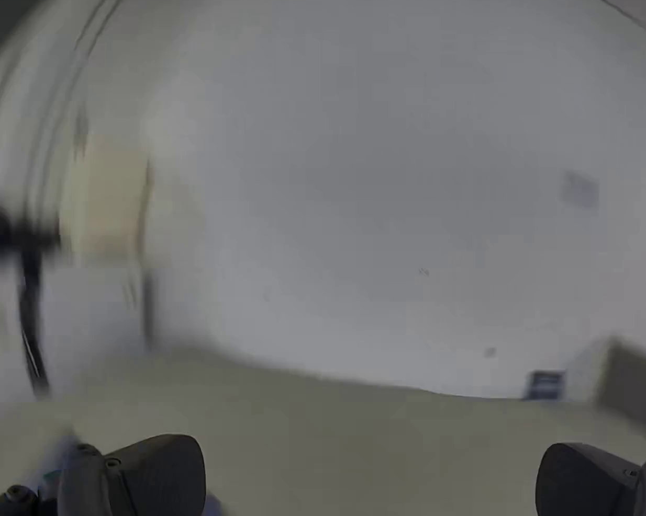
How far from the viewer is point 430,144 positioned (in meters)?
1.101

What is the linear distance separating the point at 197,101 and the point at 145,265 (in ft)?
3.032

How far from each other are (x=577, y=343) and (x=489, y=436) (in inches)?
25.05

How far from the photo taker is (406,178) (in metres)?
1.125

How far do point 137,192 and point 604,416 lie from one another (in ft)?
7.987

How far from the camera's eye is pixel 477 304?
1029 millimetres

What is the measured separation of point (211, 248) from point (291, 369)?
676mm

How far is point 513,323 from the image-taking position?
0.982 meters

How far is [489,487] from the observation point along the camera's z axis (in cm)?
45.7

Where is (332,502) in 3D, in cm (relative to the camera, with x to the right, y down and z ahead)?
(-0.2, 52.7, 49.8)

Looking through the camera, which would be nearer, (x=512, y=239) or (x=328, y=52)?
(x=512, y=239)

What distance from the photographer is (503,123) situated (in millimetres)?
1014

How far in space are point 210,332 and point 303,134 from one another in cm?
101.2

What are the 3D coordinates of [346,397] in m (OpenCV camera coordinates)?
(0.082, 0.552, 1.092)

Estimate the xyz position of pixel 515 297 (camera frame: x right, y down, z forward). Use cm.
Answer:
(74.5, 13.5, 98.5)

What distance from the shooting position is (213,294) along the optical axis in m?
1.366

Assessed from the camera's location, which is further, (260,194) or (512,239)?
(260,194)

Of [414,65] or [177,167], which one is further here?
[177,167]

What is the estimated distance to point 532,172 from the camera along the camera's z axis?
97.9 cm

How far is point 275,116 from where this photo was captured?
1295 mm

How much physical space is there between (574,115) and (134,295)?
2207 mm
